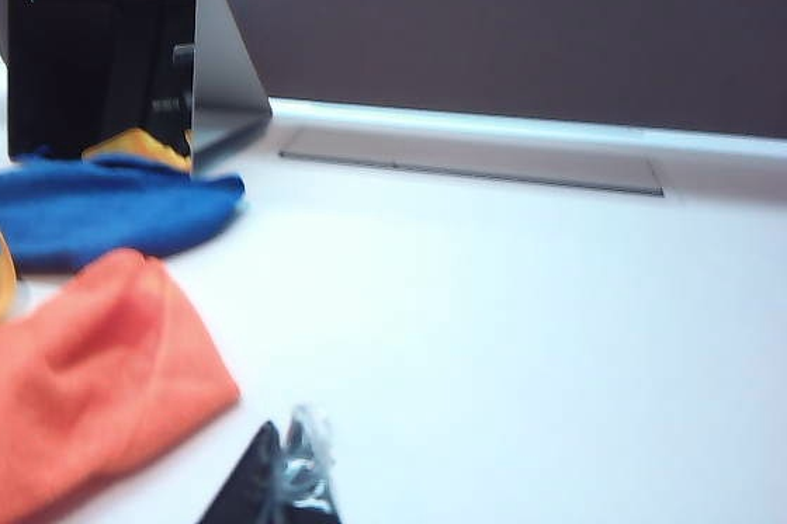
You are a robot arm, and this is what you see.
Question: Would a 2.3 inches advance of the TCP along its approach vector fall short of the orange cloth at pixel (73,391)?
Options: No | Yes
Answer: Yes

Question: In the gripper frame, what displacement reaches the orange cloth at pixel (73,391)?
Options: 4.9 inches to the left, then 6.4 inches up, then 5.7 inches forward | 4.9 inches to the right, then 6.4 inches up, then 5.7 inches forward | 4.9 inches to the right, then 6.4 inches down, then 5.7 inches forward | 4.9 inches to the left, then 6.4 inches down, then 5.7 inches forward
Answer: 4.9 inches to the left, then 6.4 inches down, then 5.7 inches forward

